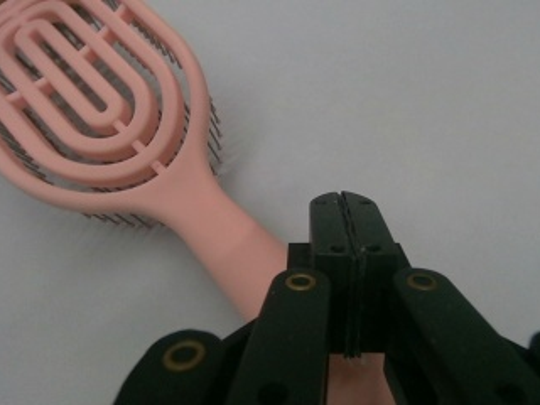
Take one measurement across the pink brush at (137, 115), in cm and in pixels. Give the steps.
True span ≈ 7.0 cm
Edge pixels: (82, 212), (181, 39)
Span in the image = √((181 - 82)² + (212 - 39)²) = 199 px
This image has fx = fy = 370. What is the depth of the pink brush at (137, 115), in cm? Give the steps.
Depth = focal length · true span / span in the image = 370 · 7.0 / 199 = 13.0 cm
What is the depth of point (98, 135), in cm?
12.5
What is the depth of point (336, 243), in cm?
8.2
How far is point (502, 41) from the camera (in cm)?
18.0
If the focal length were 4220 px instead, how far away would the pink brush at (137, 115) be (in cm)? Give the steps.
Depth = focal length · true span / span in the image = 4220 · 7.0 / 199 = 148.4 cm
